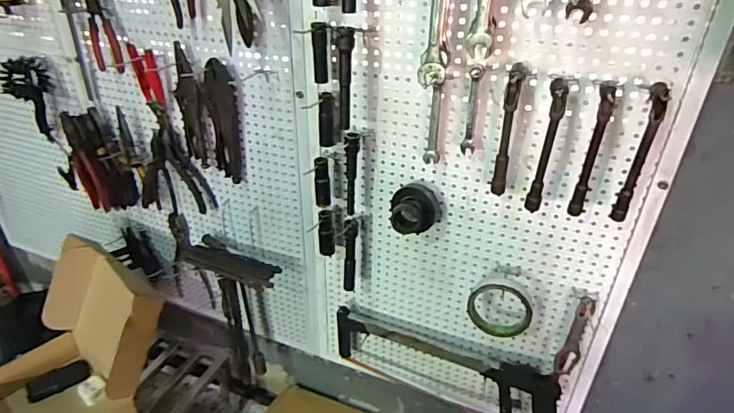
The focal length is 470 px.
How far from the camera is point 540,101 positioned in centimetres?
58.0

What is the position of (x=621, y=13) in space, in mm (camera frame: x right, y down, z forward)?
(276, -209, 504)

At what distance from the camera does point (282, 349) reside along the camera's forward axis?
111.3 centimetres

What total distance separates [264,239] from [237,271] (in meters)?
0.082

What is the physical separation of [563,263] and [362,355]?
45.6 cm

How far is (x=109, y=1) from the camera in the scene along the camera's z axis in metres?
0.754

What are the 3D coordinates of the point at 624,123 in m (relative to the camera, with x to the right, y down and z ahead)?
(0.307, -0.099, 0.555)

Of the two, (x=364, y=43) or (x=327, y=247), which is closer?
(x=364, y=43)

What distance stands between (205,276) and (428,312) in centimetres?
50.4

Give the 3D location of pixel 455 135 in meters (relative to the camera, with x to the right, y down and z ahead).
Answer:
(0.124, -0.099, 0.647)

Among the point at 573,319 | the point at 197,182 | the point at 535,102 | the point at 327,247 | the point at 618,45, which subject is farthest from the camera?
the point at 197,182

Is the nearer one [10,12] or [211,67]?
[211,67]

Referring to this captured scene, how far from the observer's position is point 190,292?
42.48 inches

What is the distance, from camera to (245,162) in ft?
2.652

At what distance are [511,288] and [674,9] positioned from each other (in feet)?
1.226

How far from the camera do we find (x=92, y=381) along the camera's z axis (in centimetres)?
96.3

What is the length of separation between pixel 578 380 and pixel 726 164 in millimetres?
408

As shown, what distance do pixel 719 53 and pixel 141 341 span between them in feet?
3.048

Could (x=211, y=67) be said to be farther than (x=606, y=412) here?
No

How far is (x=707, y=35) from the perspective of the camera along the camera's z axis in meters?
0.484

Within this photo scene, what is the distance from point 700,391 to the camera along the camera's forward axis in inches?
27.88

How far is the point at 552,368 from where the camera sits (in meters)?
0.764

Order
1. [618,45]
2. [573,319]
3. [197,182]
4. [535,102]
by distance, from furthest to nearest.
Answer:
[197,182]
[573,319]
[535,102]
[618,45]
